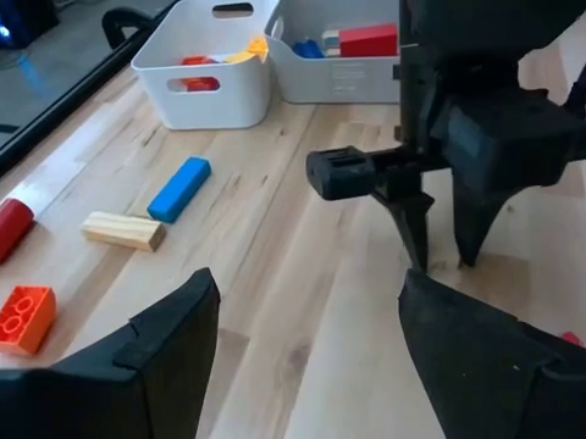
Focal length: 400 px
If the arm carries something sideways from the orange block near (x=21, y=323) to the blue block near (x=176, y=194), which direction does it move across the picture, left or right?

Right.

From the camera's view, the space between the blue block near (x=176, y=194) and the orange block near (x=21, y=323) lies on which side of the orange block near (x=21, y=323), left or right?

Right.

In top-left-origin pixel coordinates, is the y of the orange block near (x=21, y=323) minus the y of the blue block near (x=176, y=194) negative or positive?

Positive.

